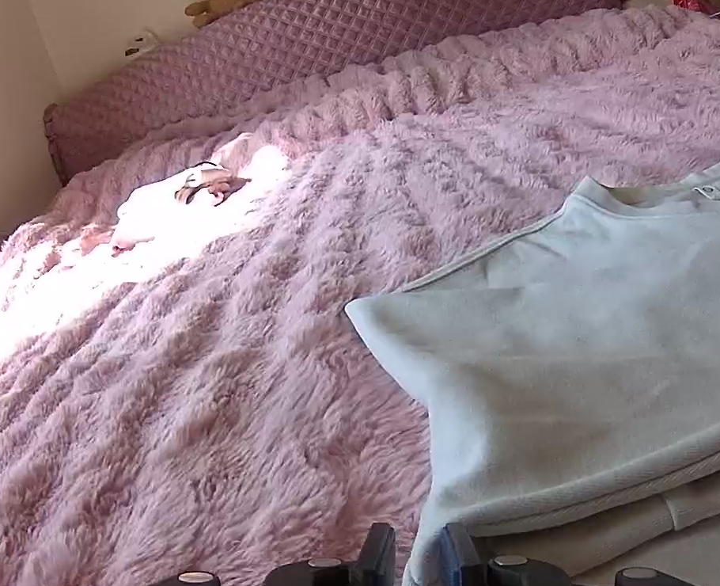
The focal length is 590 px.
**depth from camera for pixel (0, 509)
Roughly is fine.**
It's about 12 inches away.

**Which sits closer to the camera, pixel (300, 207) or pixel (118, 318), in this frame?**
That would be pixel (118, 318).

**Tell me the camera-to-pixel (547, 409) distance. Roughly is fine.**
I'd say 7 inches.

